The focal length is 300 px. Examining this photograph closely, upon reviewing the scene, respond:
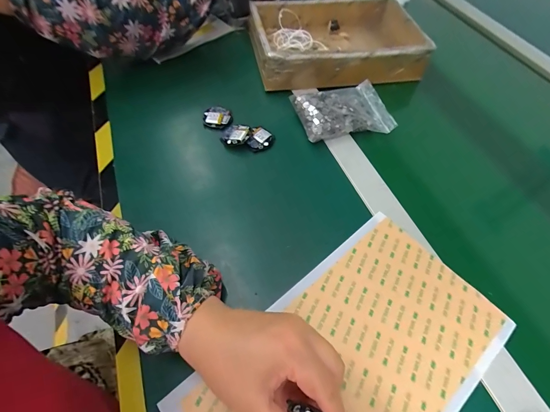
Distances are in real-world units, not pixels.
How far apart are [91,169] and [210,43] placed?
0.387 m

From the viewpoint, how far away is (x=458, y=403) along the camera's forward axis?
25.9 centimetres

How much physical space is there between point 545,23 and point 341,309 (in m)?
0.924

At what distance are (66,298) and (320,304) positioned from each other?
232 mm

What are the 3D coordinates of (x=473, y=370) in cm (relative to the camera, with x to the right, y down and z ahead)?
(18.2, 15.1, 27.2)

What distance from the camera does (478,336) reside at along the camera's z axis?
289 mm

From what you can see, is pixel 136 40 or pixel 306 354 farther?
pixel 136 40

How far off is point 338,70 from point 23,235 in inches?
17.92

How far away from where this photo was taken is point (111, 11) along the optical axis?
430mm

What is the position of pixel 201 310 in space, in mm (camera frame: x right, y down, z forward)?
(-58, 82, 234)

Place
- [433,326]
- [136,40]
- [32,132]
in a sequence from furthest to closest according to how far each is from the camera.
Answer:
[32,132], [136,40], [433,326]

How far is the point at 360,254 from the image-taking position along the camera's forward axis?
1.091 feet

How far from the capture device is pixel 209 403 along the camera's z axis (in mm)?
257

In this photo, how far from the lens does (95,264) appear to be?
0.815 ft

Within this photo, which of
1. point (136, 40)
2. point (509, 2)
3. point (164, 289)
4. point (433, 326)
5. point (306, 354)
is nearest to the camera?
point (306, 354)

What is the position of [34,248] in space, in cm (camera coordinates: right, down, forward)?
(-18.6, 3.3, 23.0)

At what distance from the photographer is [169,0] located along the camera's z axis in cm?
47.5

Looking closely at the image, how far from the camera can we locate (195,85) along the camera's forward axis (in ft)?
2.013

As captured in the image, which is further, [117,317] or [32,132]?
[32,132]

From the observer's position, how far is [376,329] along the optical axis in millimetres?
291

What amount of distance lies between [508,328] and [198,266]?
1.003 feet

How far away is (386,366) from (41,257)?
1.011ft
